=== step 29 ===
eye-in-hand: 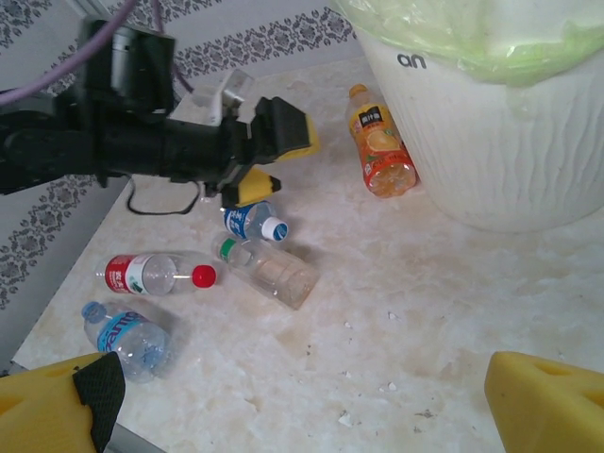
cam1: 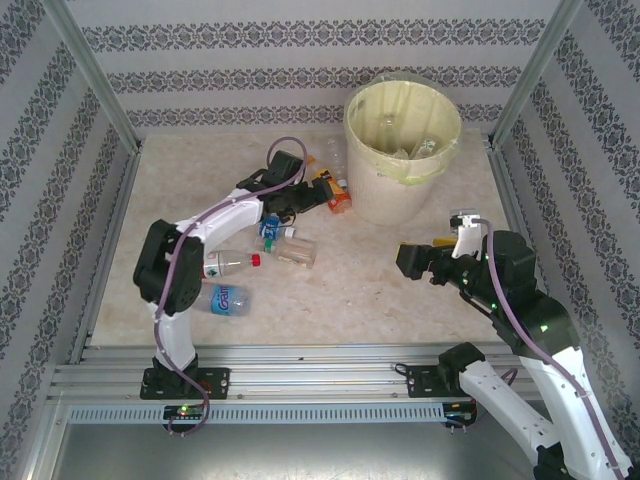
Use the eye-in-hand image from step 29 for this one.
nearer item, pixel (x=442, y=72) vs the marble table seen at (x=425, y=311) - Pixel (x=442, y=72)
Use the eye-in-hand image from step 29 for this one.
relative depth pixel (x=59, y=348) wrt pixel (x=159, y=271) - 8.3 centimetres
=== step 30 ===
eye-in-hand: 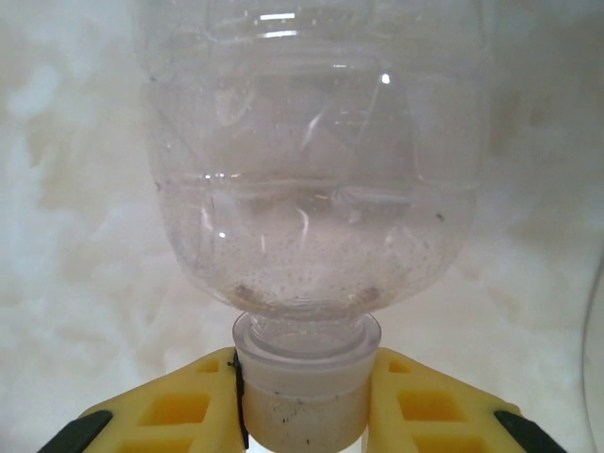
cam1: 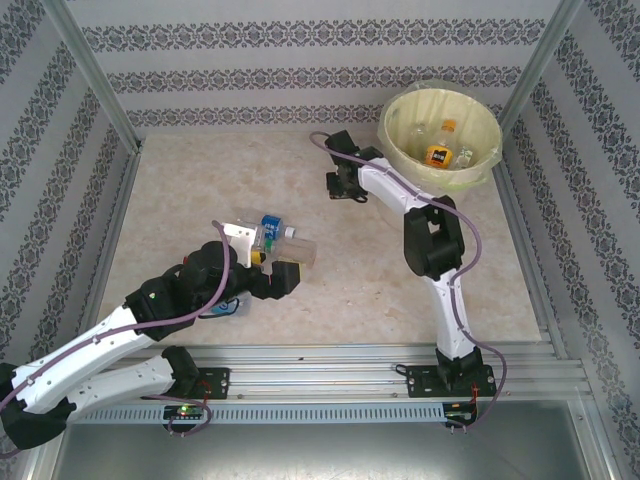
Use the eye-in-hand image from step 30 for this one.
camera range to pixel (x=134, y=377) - 15.8 centimetres
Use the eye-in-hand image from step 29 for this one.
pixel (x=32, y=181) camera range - 28.5 centimetres
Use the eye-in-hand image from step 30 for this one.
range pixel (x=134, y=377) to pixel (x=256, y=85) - 13.3 centimetres
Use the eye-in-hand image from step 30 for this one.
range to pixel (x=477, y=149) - 14.5 centimetres
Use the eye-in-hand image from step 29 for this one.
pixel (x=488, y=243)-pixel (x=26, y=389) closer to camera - Pixel (x=26, y=389)
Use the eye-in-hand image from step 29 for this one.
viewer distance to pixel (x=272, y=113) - 34.4 centimetres
